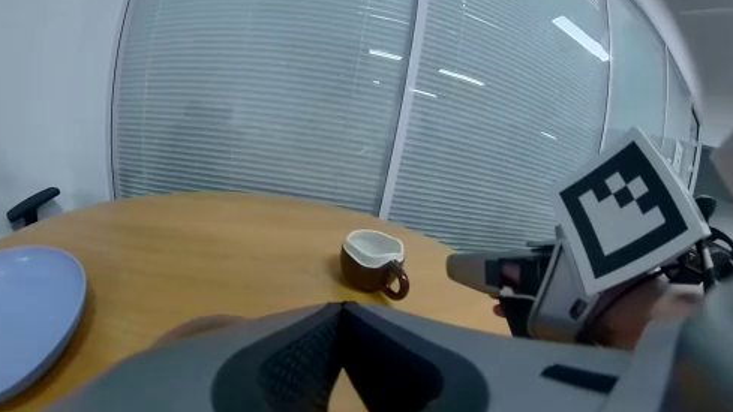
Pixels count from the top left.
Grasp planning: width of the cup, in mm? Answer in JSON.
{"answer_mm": 92}

